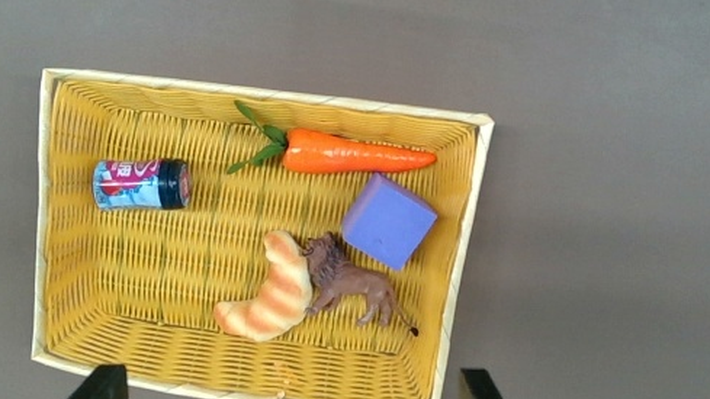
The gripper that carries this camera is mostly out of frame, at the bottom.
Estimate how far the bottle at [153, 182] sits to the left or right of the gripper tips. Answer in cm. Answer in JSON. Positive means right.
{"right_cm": -15.0}
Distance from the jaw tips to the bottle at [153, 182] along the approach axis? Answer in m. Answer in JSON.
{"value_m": 0.345}
